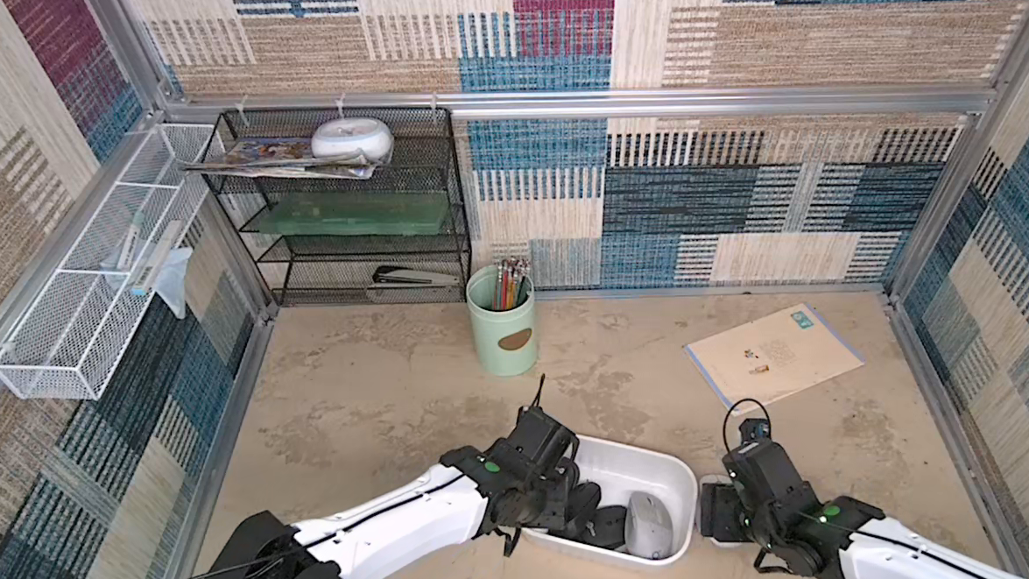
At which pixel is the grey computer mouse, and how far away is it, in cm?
(649, 527), 88.9 cm
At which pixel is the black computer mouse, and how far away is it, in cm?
(605, 528), 91.3 cm
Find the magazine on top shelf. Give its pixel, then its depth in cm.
(254, 156), 92.9 cm
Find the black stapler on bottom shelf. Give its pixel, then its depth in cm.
(384, 274), 112.3 cm
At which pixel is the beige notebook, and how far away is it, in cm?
(750, 364), 112.2 cm
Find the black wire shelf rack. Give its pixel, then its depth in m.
(348, 205), 1.096 m
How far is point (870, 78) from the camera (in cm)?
95.7
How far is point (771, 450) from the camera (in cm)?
68.3
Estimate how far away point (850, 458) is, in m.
1.016
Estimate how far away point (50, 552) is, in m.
0.745
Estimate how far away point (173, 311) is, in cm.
78.8
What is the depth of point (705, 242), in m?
1.191
